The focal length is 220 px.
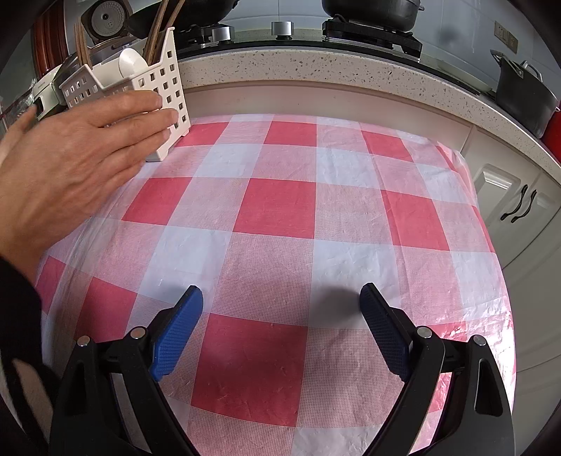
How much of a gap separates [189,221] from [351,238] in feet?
0.390

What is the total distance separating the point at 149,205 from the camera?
167 millimetres

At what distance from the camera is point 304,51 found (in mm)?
173

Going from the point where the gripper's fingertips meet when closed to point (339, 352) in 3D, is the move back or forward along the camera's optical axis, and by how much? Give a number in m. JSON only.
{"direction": "back", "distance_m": 0.030}

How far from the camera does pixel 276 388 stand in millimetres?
89

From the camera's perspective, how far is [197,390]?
0.086m

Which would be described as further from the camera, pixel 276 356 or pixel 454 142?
pixel 454 142

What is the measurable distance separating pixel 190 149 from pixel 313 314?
0.213 m

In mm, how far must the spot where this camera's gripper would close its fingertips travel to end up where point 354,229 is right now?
66

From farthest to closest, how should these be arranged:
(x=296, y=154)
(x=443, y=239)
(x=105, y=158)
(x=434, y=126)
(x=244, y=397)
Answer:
(x=434, y=126)
(x=296, y=154)
(x=443, y=239)
(x=105, y=158)
(x=244, y=397)

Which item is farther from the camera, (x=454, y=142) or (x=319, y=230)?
(x=454, y=142)

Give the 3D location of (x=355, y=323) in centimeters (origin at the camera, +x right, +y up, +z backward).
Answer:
(4.1, -5.1, -10.8)

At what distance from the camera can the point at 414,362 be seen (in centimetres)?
5.6

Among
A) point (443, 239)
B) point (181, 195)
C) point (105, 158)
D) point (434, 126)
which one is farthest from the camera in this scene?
point (434, 126)

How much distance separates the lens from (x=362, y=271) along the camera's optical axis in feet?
0.418

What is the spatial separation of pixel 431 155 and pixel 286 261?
230 millimetres

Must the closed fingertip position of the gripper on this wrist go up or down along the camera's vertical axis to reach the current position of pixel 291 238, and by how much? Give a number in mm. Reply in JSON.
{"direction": "up", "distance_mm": 32}

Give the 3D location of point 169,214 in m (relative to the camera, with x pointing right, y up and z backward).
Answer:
(-0.092, 0.014, -0.159)

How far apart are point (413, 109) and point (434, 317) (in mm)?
257

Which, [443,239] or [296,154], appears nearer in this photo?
[443,239]

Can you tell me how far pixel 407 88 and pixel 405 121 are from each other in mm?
57

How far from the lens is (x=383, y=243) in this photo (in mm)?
139

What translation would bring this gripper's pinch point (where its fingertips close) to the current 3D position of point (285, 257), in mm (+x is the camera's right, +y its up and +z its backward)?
(1, 21, -6)

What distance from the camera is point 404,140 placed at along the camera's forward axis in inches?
9.03

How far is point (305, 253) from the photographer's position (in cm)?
13.7

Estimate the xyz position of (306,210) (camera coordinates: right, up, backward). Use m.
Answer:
(0.018, 0.016, -0.158)

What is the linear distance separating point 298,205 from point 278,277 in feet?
0.198
